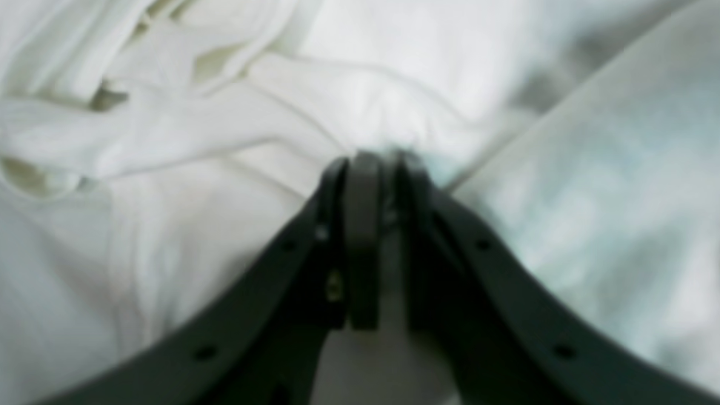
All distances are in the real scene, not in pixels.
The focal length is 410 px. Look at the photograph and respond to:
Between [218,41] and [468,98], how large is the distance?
0.255 ft

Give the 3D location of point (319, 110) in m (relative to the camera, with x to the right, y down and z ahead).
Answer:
(-0.012, -0.027, 0.122)

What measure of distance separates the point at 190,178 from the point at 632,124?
129 mm

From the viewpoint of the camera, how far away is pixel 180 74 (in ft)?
0.423

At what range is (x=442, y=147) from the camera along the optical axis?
0.385 ft

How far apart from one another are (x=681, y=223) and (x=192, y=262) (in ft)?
0.459

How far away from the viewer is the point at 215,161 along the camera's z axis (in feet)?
0.427

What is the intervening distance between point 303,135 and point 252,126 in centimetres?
1.6

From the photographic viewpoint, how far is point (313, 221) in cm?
9.3

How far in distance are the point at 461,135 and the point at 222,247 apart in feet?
0.257

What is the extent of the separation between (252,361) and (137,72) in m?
0.109

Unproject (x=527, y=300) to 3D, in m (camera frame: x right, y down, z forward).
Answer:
(0.028, 0.016, 0.066)

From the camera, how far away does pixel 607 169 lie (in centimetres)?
10.4

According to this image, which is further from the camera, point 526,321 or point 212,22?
point 212,22

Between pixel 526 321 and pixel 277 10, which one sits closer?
pixel 526 321

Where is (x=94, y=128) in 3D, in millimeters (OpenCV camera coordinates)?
(-82, -23, 131)

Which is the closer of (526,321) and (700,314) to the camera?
(526,321)

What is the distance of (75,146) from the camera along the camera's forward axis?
13.1 centimetres

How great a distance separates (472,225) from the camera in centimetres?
8.8

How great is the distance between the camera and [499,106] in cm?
11.9

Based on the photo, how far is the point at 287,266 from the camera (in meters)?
0.079
